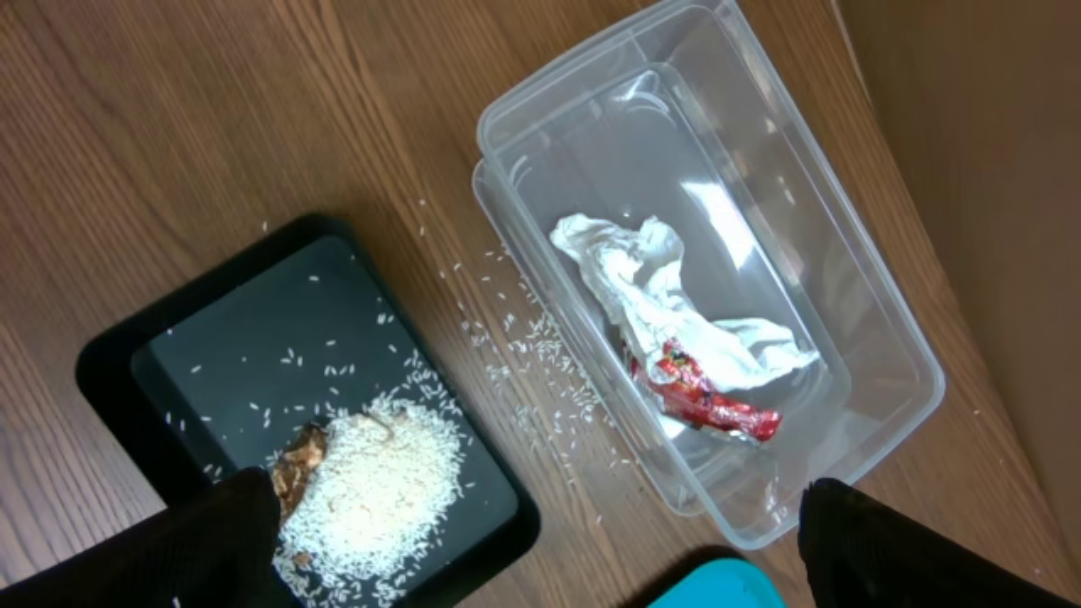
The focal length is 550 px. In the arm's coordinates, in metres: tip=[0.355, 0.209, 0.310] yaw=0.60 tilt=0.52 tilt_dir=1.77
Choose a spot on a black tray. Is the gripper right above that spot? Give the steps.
Black tray: pixel (186, 363)
Where the gripper would land: (448, 358)
Gap right in the picture ~ -0.176 m
Gap up in the picture ~ -0.003 m
Picture right, in the arm's axes = (cos(yaw), sin(yaw)) = (cos(0.60), sin(0.60)) = (0.825, 0.565)
Picture up, in the arm's axes = (-sin(yaw), cos(yaw)) = (-0.565, 0.825)
Move = gap right * picture right + gap up * picture up = -0.176 * (0.825, 0.565) + (-0.003) * (-0.565, 0.825) = (-0.144, -0.102) m
Target = tip + move = (0.355, 0.209) + (-0.144, -0.102) = (0.211, 0.107) m
Distance to move = sqrt((-0.144)**2 + (-0.102)**2) = 0.176 m
Lined up (within 0.02 m)? 0.176 >= 0.02, so no
